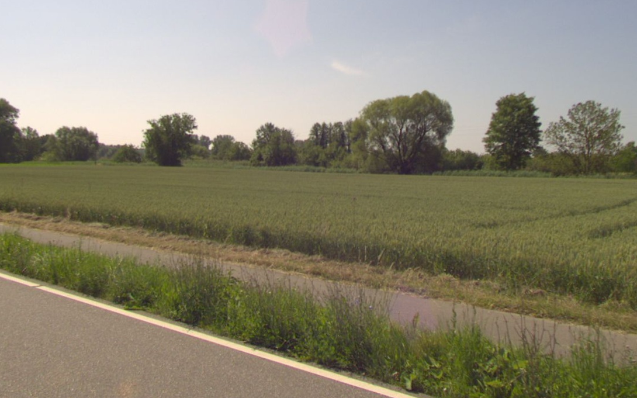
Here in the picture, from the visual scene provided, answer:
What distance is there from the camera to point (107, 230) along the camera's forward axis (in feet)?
48.7

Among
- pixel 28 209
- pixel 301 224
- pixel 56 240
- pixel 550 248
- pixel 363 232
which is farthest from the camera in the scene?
pixel 28 209

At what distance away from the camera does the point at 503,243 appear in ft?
33.9

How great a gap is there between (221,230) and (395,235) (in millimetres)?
4074

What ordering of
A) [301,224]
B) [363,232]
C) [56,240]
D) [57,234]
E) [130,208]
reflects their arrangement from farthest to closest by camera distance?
1. [130,208]
2. [57,234]
3. [56,240]
4. [301,224]
5. [363,232]

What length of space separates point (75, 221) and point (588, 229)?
1329 cm

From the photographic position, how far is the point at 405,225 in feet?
43.1

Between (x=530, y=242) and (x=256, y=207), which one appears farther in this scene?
(x=256, y=207)

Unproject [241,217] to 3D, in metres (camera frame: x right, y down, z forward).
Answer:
(-1.88, 0.44, 14.12)

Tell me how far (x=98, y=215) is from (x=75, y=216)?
1.14 metres

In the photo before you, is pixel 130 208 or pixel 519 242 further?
pixel 130 208

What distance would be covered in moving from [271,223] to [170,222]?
8.63 ft

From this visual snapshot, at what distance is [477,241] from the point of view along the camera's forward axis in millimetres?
10354

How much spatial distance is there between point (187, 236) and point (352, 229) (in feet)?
13.0

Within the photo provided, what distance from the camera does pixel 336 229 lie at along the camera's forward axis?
11762 millimetres

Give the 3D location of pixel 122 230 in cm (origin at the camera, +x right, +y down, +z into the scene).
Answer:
(-483, 76, 1415)

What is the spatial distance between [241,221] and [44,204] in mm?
8613

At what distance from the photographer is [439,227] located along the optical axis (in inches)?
514

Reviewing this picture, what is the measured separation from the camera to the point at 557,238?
11347 millimetres

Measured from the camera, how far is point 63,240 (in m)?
13.3

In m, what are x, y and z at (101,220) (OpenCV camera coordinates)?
(-6.02, 0.58, 15.90)

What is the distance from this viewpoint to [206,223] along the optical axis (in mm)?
13599

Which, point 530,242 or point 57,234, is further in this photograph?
point 57,234
